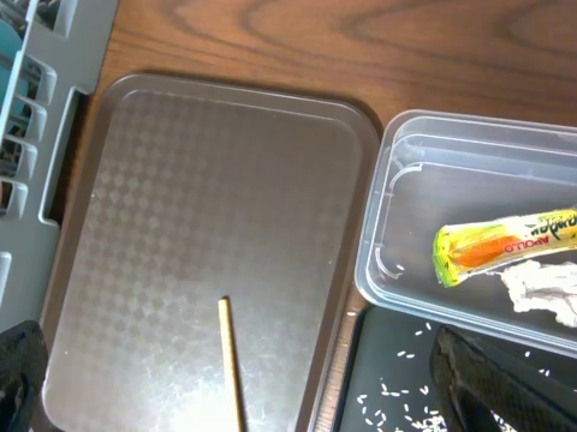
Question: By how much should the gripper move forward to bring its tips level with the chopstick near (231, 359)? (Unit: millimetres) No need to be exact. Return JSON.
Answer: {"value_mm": 212}

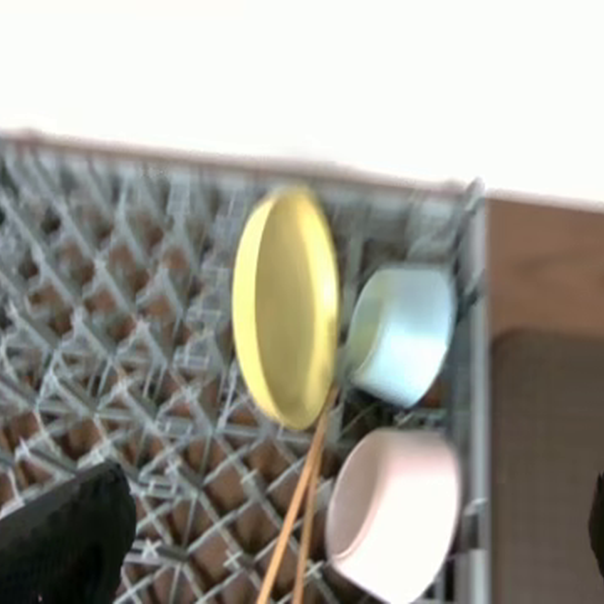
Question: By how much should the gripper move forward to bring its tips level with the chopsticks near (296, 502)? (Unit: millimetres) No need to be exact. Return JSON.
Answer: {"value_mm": 251}

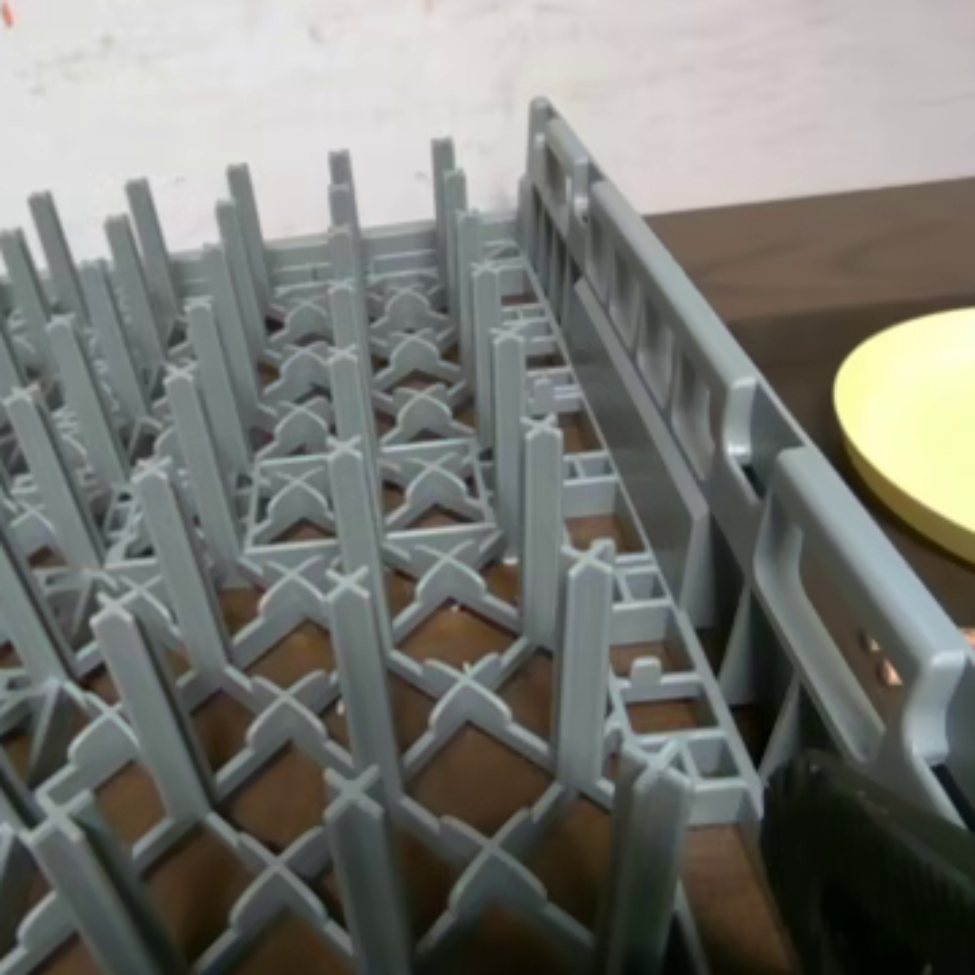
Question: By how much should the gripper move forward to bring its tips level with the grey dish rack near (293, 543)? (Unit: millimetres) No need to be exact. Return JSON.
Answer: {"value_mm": 211}

